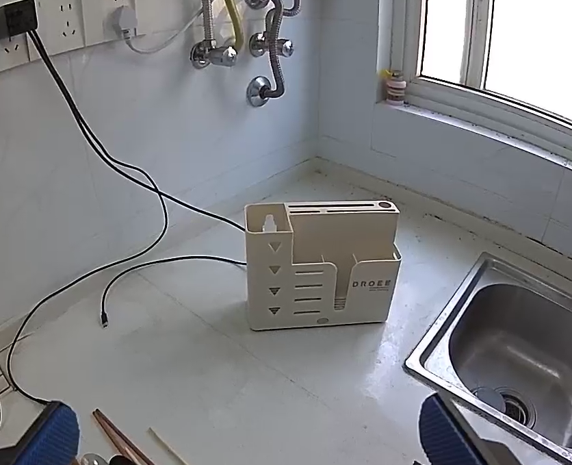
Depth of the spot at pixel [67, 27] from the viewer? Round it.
That's 0.47 m.
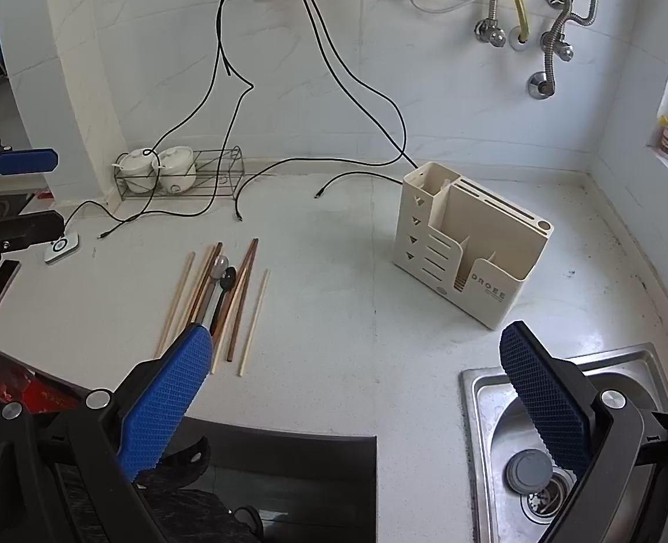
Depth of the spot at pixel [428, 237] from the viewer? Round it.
That's 0.50 m.
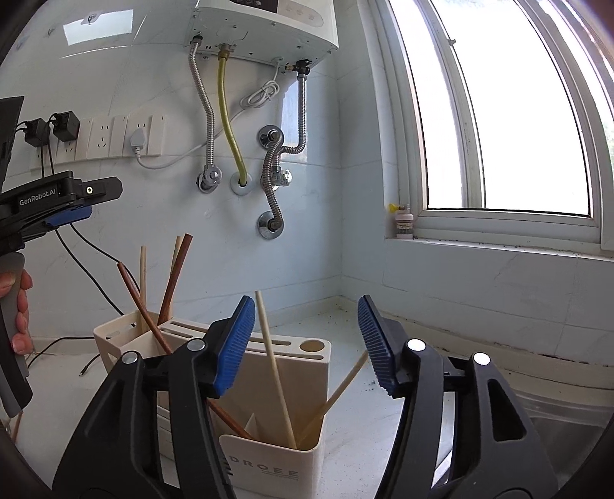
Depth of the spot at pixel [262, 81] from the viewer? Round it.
That's 0.48 m.
